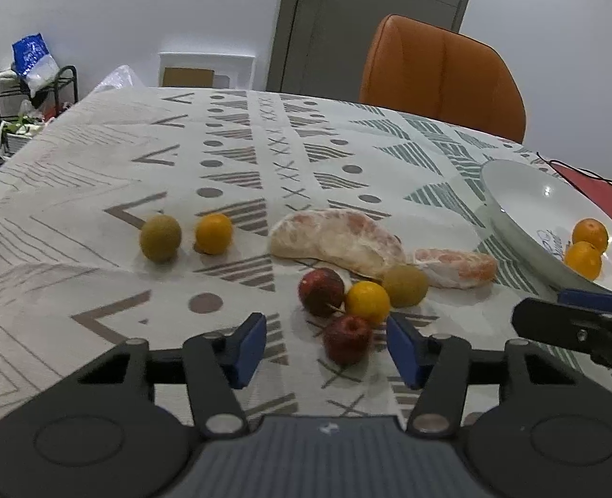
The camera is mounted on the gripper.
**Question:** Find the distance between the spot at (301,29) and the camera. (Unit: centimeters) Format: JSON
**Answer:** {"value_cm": 138.1}

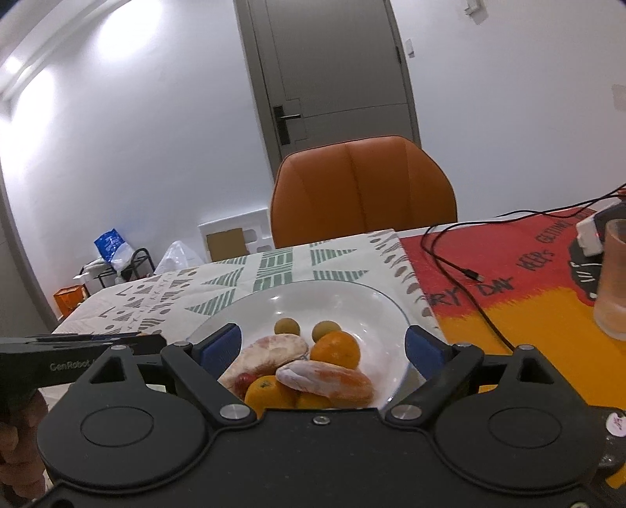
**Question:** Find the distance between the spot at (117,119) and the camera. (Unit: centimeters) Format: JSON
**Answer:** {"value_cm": 139.9}

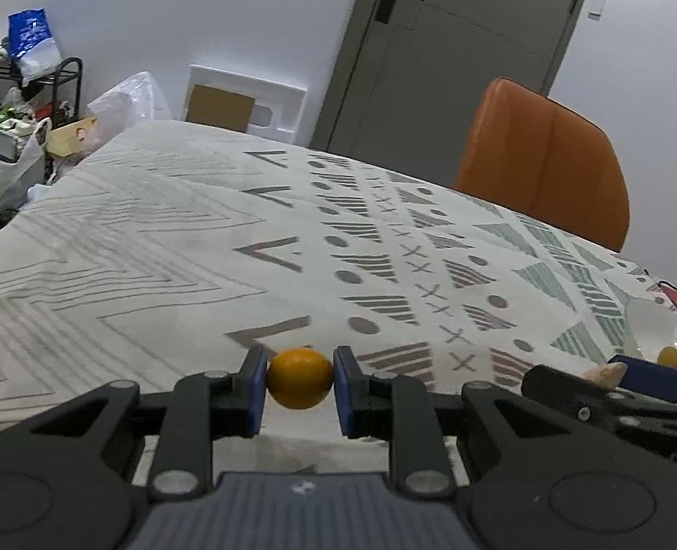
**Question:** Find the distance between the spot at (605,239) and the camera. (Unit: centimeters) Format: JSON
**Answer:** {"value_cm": 78.8}

